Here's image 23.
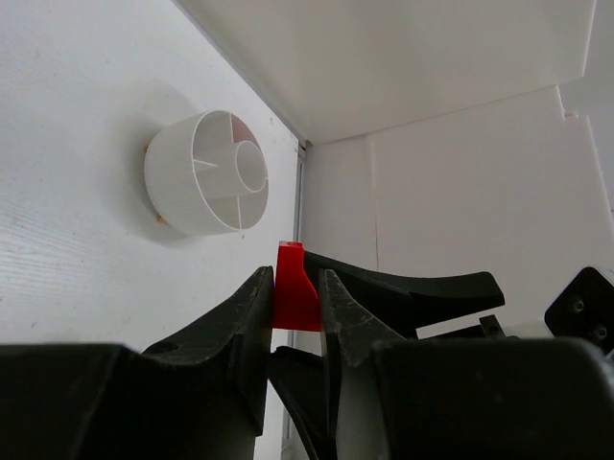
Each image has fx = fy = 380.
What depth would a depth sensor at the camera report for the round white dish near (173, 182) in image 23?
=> roughly 0.407 metres
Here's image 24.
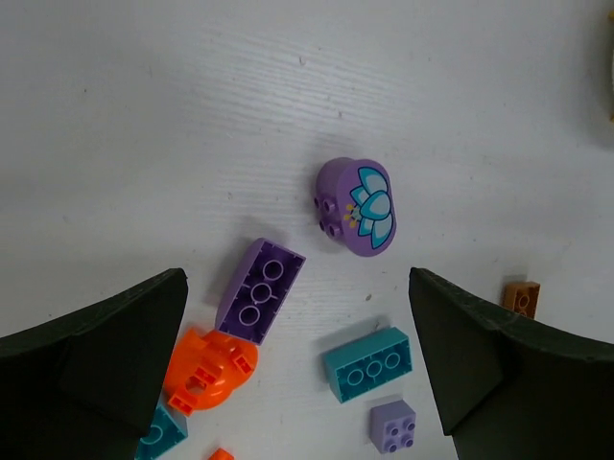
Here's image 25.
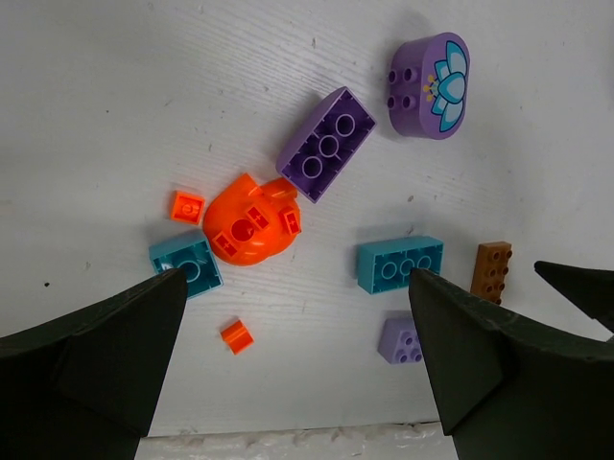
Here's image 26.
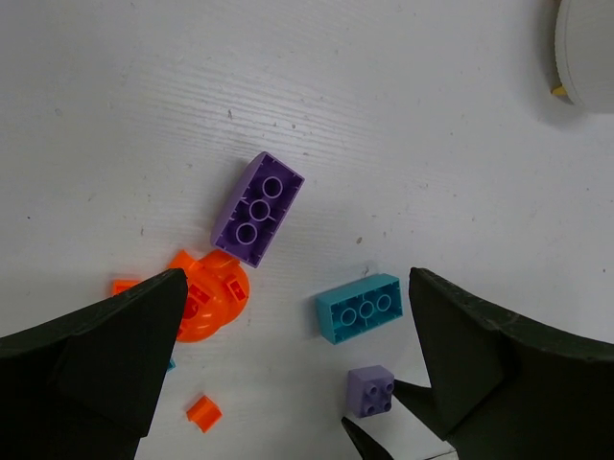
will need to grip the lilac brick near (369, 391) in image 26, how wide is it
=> roughly 0.036 metres
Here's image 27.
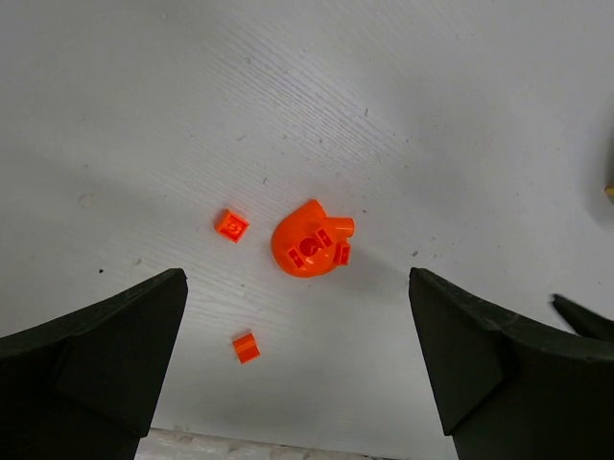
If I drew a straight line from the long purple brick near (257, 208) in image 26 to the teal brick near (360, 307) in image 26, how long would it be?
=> roughly 0.105 metres
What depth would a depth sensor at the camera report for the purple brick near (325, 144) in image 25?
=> roughly 0.229 metres
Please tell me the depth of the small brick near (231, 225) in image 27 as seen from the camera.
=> roughly 0.244 metres
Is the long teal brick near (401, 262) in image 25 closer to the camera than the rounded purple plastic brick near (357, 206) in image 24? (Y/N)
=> N
